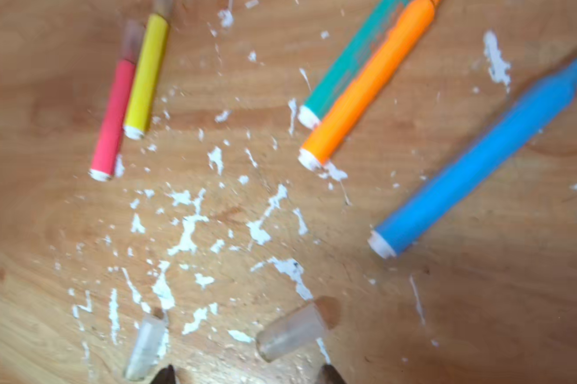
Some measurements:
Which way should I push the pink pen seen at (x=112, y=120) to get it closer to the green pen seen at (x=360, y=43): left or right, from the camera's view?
right
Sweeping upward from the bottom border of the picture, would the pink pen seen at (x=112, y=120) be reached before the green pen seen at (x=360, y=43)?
yes
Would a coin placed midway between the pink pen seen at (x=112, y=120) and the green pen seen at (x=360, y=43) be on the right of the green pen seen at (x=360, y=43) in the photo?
no
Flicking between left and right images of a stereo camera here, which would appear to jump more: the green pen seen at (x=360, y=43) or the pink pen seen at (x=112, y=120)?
the green pen
